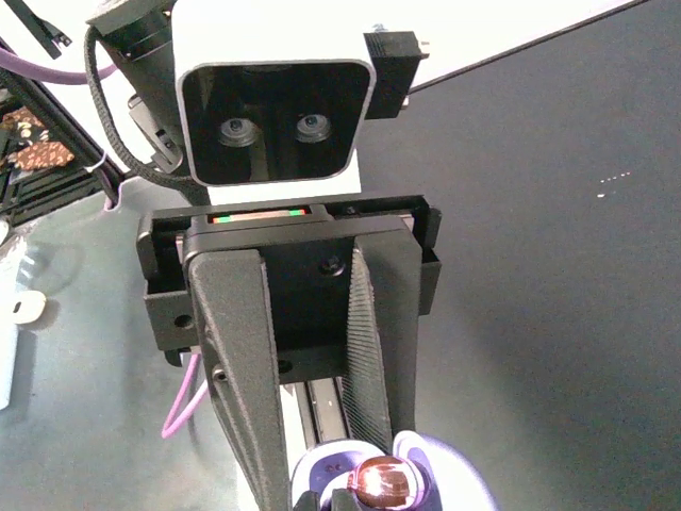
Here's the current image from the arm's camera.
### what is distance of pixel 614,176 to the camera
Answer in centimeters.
51.1 cm

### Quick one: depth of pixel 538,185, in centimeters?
52.9 cm

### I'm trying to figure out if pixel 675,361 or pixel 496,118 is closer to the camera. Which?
pixel 675,361

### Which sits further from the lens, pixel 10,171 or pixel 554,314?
pixel 10,171

